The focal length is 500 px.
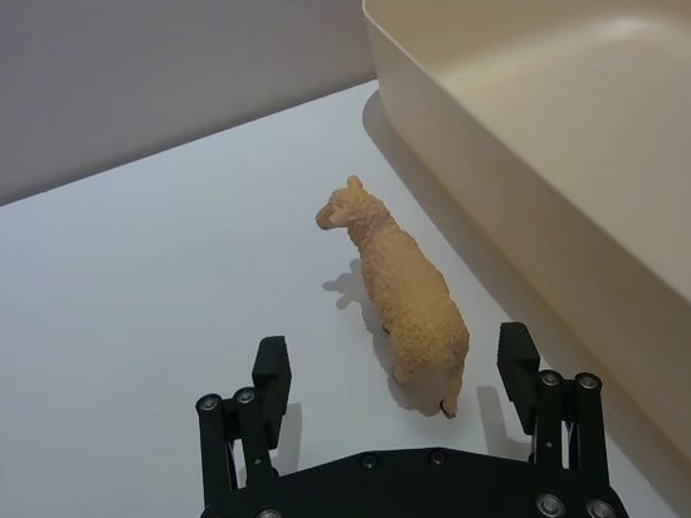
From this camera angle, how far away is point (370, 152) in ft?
1.03

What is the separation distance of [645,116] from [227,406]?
0.29 metres

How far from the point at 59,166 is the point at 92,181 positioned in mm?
22

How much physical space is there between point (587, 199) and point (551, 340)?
0.09 metres

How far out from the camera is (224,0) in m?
0.29

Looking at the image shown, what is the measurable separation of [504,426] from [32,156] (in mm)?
317

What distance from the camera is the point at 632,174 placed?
26.1 cm

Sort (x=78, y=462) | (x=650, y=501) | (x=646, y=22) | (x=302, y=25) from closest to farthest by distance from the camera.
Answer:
(x=650, y=501)
(x=78, y=462)
(x=302, y=25)
(x=646, y=22)

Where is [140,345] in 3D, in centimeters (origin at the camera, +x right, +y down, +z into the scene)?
(-9.9, 4.2, 24.6)

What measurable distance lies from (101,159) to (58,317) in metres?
0.12

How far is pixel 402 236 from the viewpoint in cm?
19.2

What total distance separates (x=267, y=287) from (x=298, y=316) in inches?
1.02

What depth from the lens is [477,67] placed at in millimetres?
338

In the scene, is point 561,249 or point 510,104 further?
point 510,104

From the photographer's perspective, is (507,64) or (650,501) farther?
(507,64)

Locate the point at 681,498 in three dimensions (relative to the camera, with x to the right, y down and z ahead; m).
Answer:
(0.119, 0.085, 0.170)

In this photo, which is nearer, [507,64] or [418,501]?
[418,501]

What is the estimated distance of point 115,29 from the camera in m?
0.28

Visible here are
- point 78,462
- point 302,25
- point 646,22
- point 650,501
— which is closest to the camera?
point 650,501

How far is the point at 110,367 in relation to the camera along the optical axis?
24.1 cm

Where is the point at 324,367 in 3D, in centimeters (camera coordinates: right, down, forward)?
(-0.9, 4.9, 22.4)

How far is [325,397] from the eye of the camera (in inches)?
8.47

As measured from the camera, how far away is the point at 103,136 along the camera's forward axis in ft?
1.07
